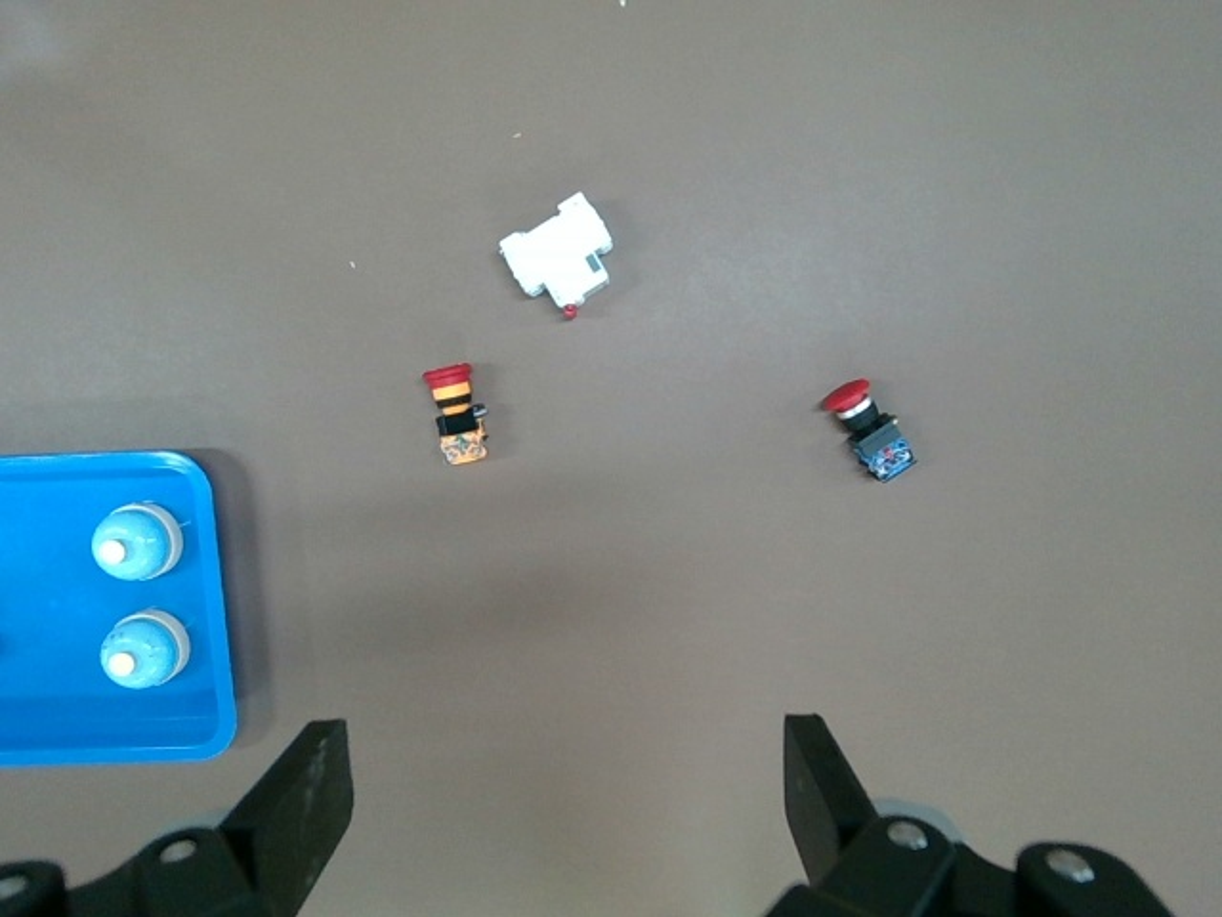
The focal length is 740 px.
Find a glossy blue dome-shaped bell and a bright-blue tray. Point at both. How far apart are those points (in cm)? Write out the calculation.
Glossy blue dome-shaped bell: pixel (138, 539), depth ~ 58.2 cm
Bright-blue tray: pixel (65, 715), depth ~ 64.6 cm
Offset in the image plane ~ 19.4 cm
Depth offset = 64.6 - 58.2 = 6.4 cm
Straight-line distance = sqrt(offset in the image plane**2 + depth offset**2) = sqrt(19.4**2 + 6.4**2) = 20.4 cm
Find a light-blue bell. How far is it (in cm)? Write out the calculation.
Location: (146, 648)
Edge pixels: (133, 616), (156, 685)
Size in pixels = sqrt((156 - 133)**2 + (685 - 616)**2) = 73 px
Physical size ~ 6.0 cm
Depth = focal length * physical size / size in pixels = 740 * 6.0 / 73 = 60.8 cm
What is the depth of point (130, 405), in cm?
61.2
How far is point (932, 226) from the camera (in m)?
0.576
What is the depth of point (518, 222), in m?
0.585
